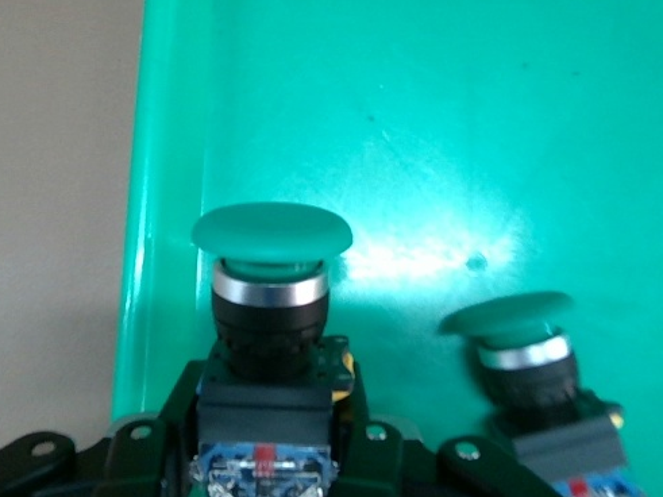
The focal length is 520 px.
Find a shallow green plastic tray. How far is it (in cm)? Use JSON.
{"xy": [485, 66], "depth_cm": 21.1}
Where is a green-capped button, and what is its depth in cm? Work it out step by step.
Location: (512, 322)
Endpoints: (452, 332), (553, 315)
Span in the image = sqrt((553 - 452)^2 + (332 - 315)^2) = 102 px
Actual span: about 3.5 cm
Depth = focal length * actual span / span in the image = 520 * 3.5 / 102 = 17.8 cm
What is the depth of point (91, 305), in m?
0.203
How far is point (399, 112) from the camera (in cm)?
21.0
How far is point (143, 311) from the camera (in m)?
0.179
